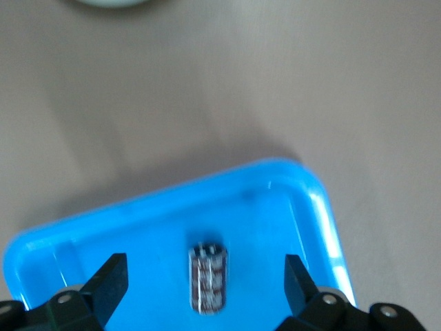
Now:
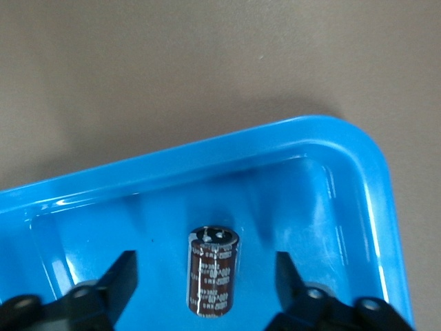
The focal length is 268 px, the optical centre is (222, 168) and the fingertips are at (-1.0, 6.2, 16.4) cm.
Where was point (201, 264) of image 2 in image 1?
[200, 273]
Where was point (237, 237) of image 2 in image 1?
[225, 250]
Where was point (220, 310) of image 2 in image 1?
[216, 307]
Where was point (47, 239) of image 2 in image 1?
[68, 263]
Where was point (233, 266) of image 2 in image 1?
[224, 273]
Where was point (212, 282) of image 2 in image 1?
[209, 286]
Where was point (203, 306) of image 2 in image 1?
[203, 306]
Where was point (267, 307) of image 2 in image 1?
[254, 303]
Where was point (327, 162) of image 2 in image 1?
[288, 191]
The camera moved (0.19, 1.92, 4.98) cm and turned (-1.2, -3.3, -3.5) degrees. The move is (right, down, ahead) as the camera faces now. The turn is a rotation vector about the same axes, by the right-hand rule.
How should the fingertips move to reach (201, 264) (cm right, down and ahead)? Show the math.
In image 1: (200, 273)
Lens distortion: small
With the camera's turn undone = (200, 273) rotated by (1.2, 3.3, 3.5) degrees = (209, 265)
Disparity in x = 209 - 201 = 8 px, too small to triangulate
Depth ≈ 14.9 cm
Right of the camera = (x - centre x) * depth / focal length = (201 - 222) * 14.9 / 268 = -1.2 cm
Down from the camera = (y - centre y) * depth / focal length = (264 - 168) * 14.9 / 268 = 5.3 cm
Offset = (right, down, depth) - fingertips = (-1.2, 5.3, 14.9) - (-1.0, 6.2, 16.4) = (-0.2, -0.9, -1.5) cm
Between the fingers? yes
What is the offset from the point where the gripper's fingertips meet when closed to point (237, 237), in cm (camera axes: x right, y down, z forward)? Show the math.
In image 1: (225, 250)
Lens distortion: small
With the camera's turn undone = (225, 250) rotated by (1.2, 3.3, 3.5) degrees = (236, 245)
Disparity in y = 245 - 237 = 8 px, too small to triangulate
Depth ≈ 16.0 cm
Right of the camera = (x - centre x) * depth / focal length = (237 - 222) * 16.0 / 268 = 0.9 cm
Down from the camera = (y - centre y) * depth / focal length = (237 - 168) * 16.0 / 268 = 4.1 cm
Offset = (right, down, depth) - fingertips = (0.9, 4.1, 16.0) - (-1.0, 6.2, 16.4) = (1.9, -2.1, -0.4) cm
Between the fingers? no
